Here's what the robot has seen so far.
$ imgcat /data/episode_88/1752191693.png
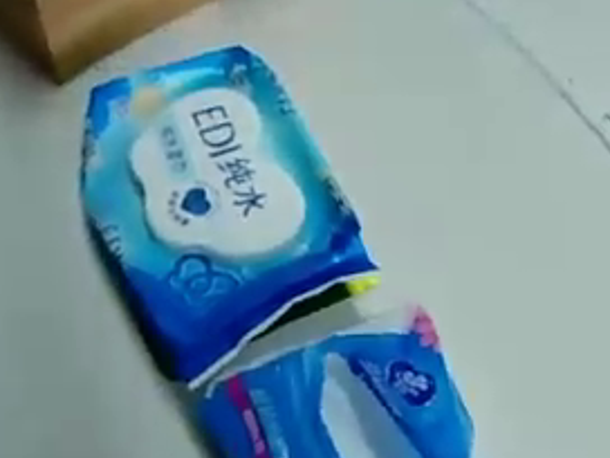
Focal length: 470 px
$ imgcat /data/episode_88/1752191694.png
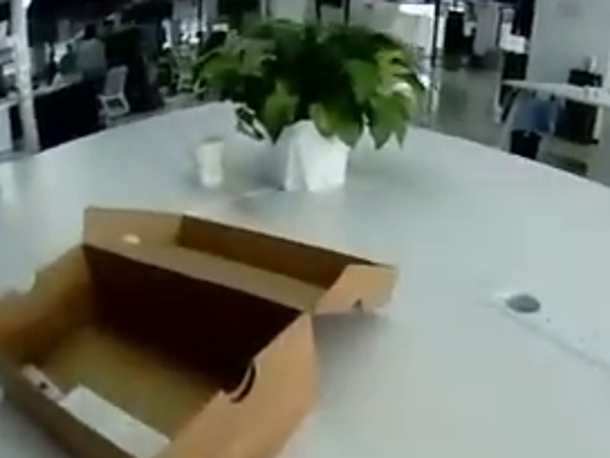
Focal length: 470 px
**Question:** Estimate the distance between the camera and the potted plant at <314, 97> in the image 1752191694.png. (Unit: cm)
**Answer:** Maybe 70.3cm.

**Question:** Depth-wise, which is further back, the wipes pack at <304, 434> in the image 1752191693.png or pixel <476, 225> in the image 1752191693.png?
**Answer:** Pixel <476, 225> in the image 1752191693.png lies farther out.

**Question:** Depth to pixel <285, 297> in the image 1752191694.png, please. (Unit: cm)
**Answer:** The depth is 37.6cm.

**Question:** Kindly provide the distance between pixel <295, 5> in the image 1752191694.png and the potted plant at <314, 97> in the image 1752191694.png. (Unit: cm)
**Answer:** The distance is about 656.1cm.

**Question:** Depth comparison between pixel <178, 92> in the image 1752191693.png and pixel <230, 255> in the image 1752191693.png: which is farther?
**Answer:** Pixel <178, 92> in the image 1752191693.png.

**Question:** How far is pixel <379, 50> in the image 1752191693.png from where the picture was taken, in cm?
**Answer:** Around 35.4cm.

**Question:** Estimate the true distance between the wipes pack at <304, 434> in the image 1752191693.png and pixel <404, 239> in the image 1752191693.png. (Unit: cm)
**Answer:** Looks like 13.9cm.

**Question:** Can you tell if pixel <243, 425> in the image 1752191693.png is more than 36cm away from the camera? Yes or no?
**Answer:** No.

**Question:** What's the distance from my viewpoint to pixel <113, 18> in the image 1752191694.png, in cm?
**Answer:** It's 548.5cm away.

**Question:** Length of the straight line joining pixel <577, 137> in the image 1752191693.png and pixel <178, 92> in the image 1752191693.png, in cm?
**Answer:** 29.0cm

